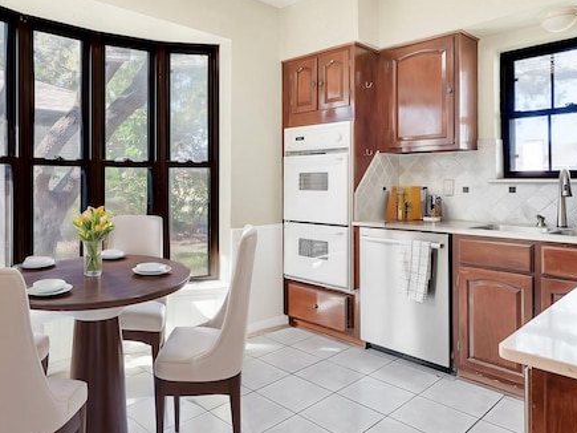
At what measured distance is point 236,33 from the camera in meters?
3.39

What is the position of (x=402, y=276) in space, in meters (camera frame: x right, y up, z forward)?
(0.77, -0.41, 3.07)

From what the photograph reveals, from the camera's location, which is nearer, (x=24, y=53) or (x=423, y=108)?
(x=24, y=53)

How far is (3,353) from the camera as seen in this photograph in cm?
121

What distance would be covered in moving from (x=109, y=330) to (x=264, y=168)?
7.08ft

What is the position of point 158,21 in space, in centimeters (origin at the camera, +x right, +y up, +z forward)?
(-93, 138, 289)

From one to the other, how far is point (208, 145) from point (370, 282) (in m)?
1.69

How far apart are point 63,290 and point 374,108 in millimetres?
2731

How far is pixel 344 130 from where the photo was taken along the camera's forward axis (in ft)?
11.0

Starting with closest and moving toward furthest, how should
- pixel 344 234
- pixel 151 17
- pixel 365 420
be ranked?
1. pixel 365 420
2. pixel 151 17
3. pixel 344 234

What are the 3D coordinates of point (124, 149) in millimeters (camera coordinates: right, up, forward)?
(-1280, 521, 3174)

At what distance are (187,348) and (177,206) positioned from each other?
1.78m

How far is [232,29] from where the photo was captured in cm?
335

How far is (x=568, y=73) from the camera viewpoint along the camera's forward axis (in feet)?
10.2

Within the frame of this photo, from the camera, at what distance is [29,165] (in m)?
2.69

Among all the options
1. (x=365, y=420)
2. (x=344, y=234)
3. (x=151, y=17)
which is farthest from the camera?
(x=344, y=234)

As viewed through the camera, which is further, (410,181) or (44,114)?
(410,181)

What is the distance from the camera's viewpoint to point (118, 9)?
104 inches

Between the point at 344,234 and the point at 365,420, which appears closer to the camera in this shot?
the point at 365,420

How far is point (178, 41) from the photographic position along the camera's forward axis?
3.32m

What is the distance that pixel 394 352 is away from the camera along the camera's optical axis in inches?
128

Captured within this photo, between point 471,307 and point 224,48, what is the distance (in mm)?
2630

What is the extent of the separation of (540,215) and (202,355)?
8.41ft
